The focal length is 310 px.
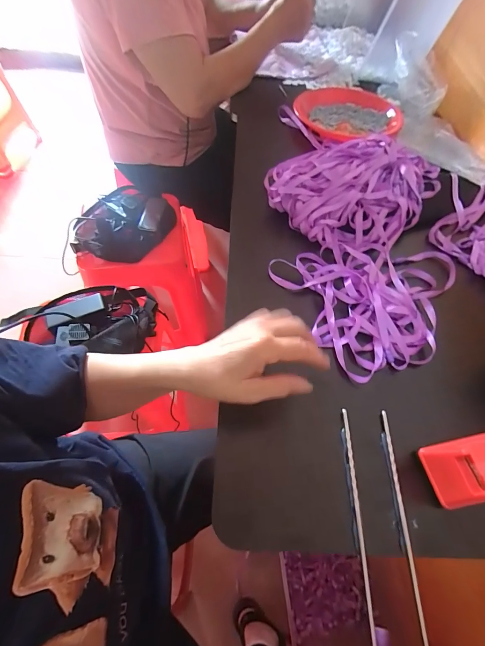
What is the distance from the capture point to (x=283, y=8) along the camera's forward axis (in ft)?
2.424

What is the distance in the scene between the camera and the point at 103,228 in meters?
0.838

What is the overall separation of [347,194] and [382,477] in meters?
0.420

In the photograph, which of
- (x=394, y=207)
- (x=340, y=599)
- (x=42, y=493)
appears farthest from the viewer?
(x=340, y=599)

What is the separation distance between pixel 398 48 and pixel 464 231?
1.678ft

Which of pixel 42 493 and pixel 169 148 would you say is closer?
pixel 42 493

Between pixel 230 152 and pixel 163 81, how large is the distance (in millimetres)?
245

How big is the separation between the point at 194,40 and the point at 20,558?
0.937 meters

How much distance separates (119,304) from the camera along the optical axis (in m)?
0.761

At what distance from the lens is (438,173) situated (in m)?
0.594

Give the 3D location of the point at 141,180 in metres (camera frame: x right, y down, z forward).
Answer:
(-0.332, -0.464, 1.018)

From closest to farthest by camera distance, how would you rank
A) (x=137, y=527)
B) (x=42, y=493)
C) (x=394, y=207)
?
(x=42, y=493) < (x=137, y=527) < (x=394, y=207)

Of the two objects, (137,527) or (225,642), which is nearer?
(137,527)

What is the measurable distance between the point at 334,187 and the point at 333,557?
98.7 cm

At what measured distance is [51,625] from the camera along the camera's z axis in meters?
0.195

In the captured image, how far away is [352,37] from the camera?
0.935 meters

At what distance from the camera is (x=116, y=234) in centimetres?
84.1

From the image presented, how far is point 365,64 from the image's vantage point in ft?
2.711

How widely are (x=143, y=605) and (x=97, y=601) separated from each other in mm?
104

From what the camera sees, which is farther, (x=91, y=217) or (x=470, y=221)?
(x=91, y=217)

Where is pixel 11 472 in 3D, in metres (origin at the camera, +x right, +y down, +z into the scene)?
(-0.165, 0.107, 0.208)

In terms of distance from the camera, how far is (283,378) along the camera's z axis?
292 mm

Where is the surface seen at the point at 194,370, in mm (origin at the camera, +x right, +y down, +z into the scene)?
(-45, 46, 287)
